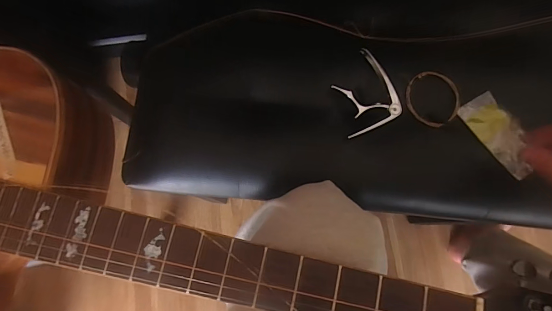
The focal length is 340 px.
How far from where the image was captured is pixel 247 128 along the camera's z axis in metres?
0.390

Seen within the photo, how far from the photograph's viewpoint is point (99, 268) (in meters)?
0.271

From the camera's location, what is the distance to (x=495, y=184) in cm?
37.4

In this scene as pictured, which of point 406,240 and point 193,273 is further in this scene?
point 406,240

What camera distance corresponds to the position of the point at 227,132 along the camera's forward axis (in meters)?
0.385

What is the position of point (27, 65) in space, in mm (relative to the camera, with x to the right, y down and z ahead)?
(-231, -84, 314)

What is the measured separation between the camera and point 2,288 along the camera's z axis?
35.1cm

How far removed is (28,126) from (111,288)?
0.654 meters

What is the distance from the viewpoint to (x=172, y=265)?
0.268m

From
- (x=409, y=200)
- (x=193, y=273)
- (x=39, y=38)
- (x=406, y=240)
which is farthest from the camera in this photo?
(x=406, y=240)

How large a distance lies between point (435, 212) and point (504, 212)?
2.72 inches

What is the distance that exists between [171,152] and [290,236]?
0.575 ft

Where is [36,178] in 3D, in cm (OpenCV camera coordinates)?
(-20.7, 1.9, 29.1)

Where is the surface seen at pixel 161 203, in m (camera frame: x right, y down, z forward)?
(-0.294, 0.124, 0.870)

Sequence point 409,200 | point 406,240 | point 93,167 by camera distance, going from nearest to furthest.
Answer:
point 93,167 < point 409,200 < point 406,240

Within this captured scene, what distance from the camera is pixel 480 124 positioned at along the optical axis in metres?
0.395

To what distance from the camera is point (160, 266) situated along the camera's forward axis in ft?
0.880

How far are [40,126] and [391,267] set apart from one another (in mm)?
790

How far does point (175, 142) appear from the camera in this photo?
0.379 m

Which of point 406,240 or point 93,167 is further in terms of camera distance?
point 406,240

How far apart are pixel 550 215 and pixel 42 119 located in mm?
497

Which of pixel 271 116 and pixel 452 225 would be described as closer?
pixel 271 116

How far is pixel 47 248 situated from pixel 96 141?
128mm
